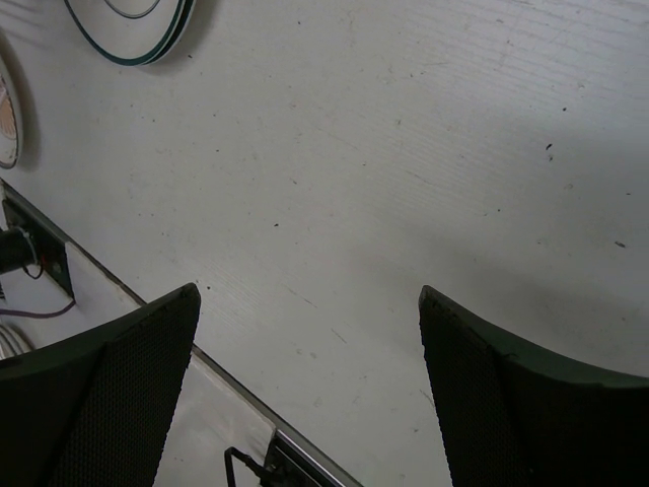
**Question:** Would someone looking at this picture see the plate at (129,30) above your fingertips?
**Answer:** Yes.

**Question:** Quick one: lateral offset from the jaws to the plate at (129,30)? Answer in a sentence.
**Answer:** Relative to the jaws, the side-to-side position of the plate at (129,30) is 16.2 centimeters to the left.

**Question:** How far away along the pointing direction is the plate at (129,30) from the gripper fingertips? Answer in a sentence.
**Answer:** The along-axis distance from the fingertips to the plate at (129,30) works out to 27.3 centimeters.

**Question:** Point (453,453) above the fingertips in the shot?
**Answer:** No.

